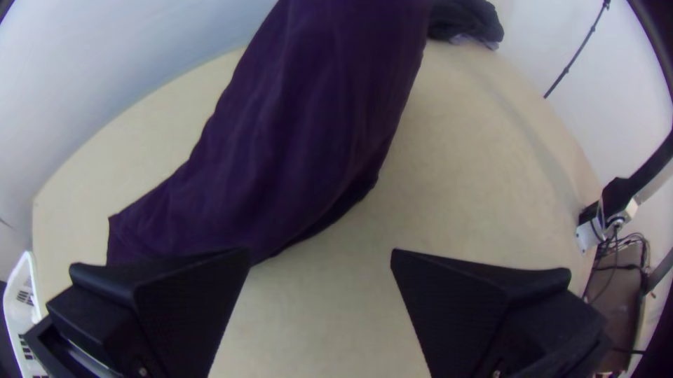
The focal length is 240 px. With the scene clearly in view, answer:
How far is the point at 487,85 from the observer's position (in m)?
0.38

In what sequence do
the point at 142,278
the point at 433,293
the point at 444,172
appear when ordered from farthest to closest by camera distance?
the point at 444,172 → the point at 433,293 → the point at 142,278

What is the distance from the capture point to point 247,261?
102mm

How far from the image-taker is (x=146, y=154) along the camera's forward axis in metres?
0.28

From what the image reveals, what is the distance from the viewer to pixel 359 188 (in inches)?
10.11

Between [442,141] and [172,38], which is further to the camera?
[172,38]

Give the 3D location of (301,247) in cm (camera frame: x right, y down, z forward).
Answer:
(-1.8, 5.4, 24.0)

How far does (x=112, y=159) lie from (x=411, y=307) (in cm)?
42.6

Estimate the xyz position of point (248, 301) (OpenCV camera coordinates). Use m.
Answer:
(-0.070, 0.106, 0.215)

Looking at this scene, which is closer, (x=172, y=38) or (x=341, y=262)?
(x=341, y=262)

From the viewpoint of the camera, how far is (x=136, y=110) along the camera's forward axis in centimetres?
31.9

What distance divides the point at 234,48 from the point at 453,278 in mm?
615

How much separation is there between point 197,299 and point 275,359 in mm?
182

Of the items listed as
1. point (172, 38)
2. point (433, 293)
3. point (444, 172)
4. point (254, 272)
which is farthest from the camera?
point (172, 38)

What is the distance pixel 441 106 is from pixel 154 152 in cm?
43.7

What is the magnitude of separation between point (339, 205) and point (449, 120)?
23.0 cm

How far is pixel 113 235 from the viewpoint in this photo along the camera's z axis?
0.21 metres

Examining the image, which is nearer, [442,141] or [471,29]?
[442,141]

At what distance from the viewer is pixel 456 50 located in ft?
1.38

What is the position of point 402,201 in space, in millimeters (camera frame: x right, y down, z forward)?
(93, 9, 264)

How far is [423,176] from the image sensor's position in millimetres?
278

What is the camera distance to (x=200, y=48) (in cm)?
42.8

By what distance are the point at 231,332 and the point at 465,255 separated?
26.9 centimetres
